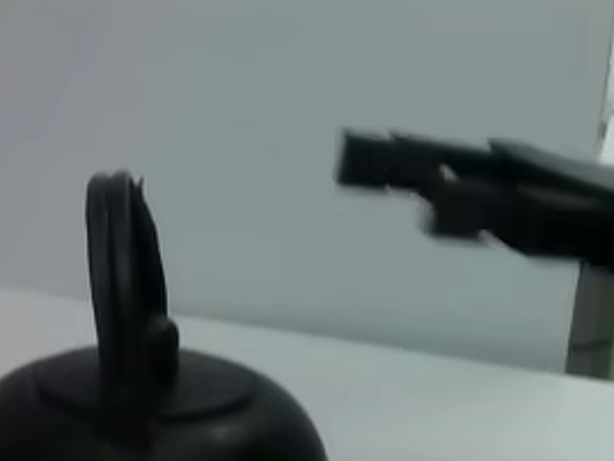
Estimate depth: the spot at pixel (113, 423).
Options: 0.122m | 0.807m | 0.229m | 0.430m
0.430m
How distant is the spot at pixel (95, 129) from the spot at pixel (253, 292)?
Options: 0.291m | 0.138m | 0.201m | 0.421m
0.138m
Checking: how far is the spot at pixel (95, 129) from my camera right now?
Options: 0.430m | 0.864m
0.864m
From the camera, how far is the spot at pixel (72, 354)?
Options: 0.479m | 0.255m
0.479m
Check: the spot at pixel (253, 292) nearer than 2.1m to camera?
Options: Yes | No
Yes
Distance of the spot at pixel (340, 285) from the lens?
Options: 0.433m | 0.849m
0.849m
